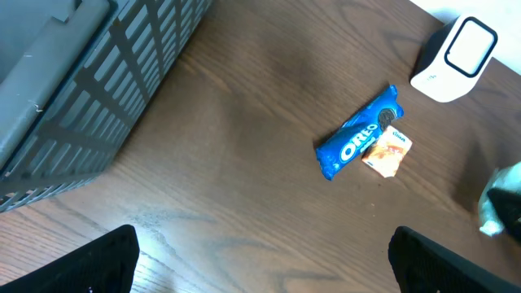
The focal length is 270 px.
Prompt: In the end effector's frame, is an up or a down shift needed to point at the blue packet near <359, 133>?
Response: down

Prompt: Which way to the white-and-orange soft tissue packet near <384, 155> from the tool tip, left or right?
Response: right

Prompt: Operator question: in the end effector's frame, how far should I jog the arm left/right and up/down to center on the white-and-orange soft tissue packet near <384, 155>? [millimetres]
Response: right by 196 mm / down by 126 mm

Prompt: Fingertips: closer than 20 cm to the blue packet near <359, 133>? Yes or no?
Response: no

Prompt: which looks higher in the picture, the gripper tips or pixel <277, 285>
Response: the gripper tips

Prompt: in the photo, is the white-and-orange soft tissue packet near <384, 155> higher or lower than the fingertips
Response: higher

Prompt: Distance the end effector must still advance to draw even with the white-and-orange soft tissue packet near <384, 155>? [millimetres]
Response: 303 mm

